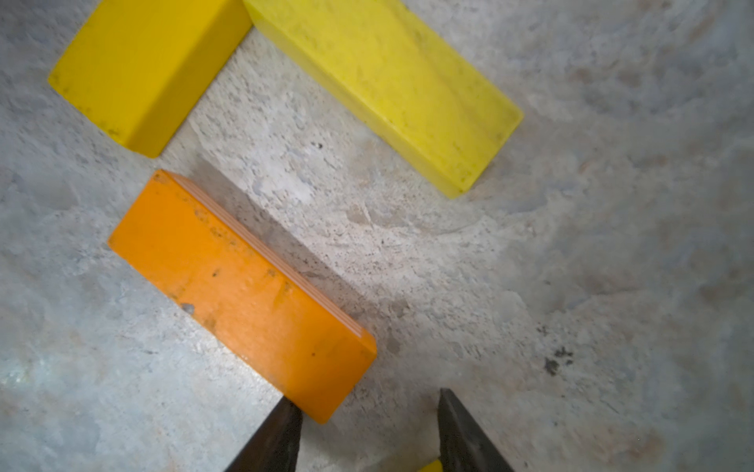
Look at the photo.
Sideways move to line up with the yellow block @ 142,59, please.
Left 3 inches.
Estimate how far from the lens the paler yellow bar @ 375,56 is.
Approx. 3 inches.
What's the left-right and up-down distance between where the gripper is pointing and the paler yellow bar @ 375,56?
Right 0 inches / up 4 inches.
Quick one: in the hand's frame, is the yellow block @ 142,59 up or down from the tool line, and how far?
Up 4 inches.
